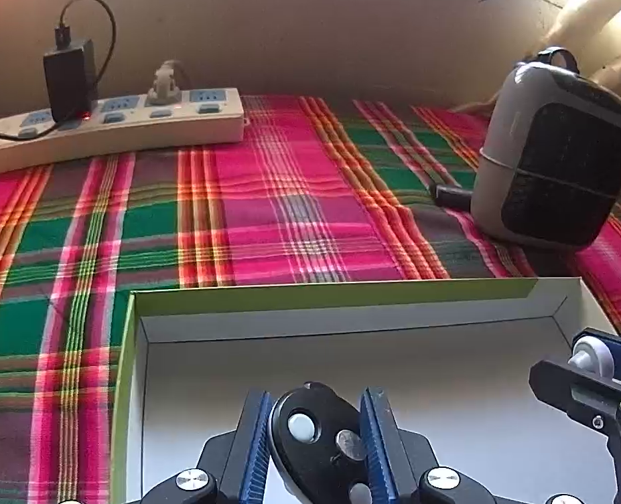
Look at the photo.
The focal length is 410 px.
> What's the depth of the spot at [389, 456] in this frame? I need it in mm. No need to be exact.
77 millimetres
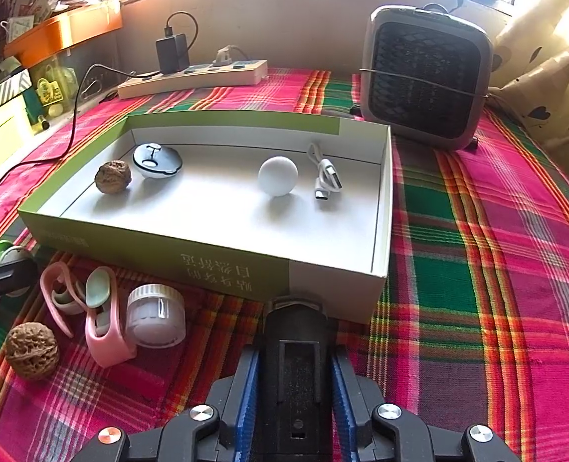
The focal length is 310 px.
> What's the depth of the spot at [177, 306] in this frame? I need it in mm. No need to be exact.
122 millimetres
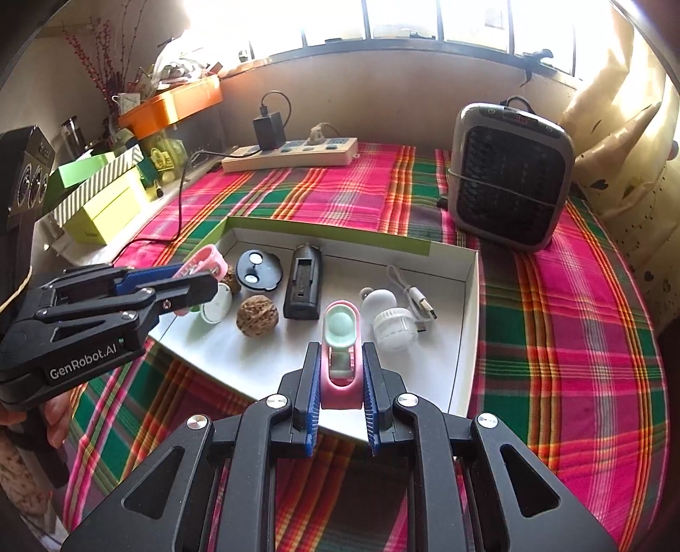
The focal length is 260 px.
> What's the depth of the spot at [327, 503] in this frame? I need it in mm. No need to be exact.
110 millimetres
